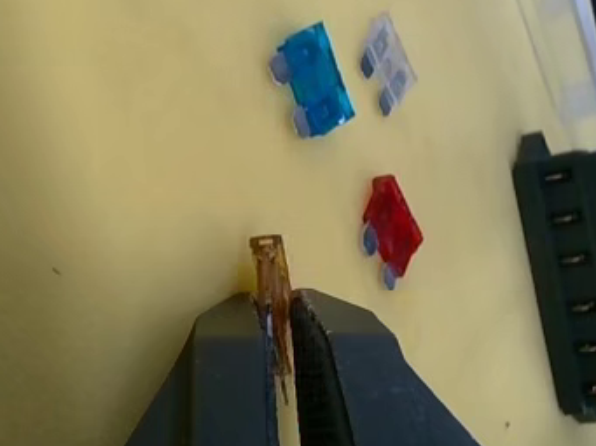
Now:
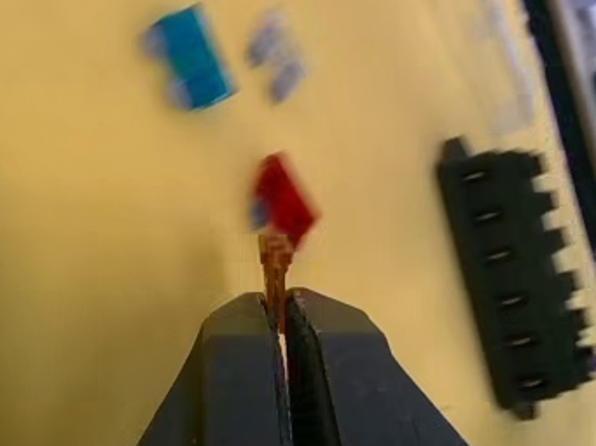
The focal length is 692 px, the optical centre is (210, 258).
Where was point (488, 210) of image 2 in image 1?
[566, 213]
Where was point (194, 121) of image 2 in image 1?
[316, 148]
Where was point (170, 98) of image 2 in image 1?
[295, 126]
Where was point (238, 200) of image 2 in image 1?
[349, 229]
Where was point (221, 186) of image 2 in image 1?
[337, 215]
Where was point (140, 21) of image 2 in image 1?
[267, 45]
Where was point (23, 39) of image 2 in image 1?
[166, 78]
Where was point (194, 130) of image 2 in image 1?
[316, 157]
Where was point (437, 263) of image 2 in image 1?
[513, 267]
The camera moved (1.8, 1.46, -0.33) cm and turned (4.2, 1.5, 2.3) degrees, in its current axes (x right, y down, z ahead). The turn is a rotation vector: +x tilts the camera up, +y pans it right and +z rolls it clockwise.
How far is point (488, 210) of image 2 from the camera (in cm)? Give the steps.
Match in image 1: (566, 213)
Lens distortion: small
Corrected for the turn = (566, 213) rotated by (-4.2, -1.5, -2.3) degrees = (541, 250)
Disparity in x = 541 - 488 = 53 px
Pixels from centre = 541 - 210 = 331 px
Depth = (focal length * move right - pixels from centre * move ahead) / disparity = (692 * 1.8 - 331 * (-0.33)) / 53 = (1245.6 - (-109.23)) / 53 = 1354.83 / 53 = 25.6 cm
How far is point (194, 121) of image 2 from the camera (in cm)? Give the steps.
Match in image 1: (316, 148)
Lens distortion: small
Corrected for the turn = (316, 148) rotated by (-4.2, -1.5, -2.3) degrees = (293, 196)
Disparity in x = 293 - 194 = 99 px
Pixels from centre = 293 - 210 = 83 px
Depth = (focal length * move right - pixels from centre * move ahead) / disparity = (692 * 1.8 - 83 * (-0.33)) / 99 = (1245.6 - (-27.39)) / 99 = 1272.99 / 99 = 12.9 cm
